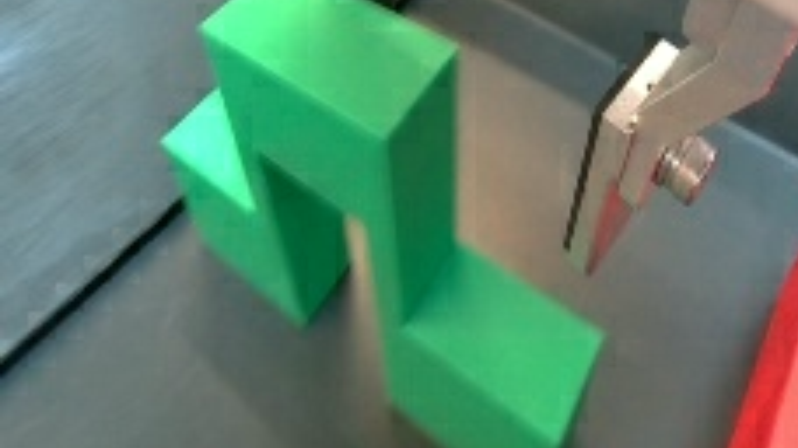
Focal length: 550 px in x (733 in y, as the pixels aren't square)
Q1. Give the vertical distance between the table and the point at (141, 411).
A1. 0.0cm.

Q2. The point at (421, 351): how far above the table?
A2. 4.1cm.

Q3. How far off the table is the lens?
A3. 17.9cm.

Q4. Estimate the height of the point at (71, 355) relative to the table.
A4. 0.0cm.

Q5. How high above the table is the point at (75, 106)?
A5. 3.7cm.

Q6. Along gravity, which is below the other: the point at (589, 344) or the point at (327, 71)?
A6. The point at (589, 344).

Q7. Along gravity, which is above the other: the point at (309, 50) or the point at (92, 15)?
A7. The point at (309, 50).

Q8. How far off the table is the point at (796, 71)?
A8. 2.7cm.

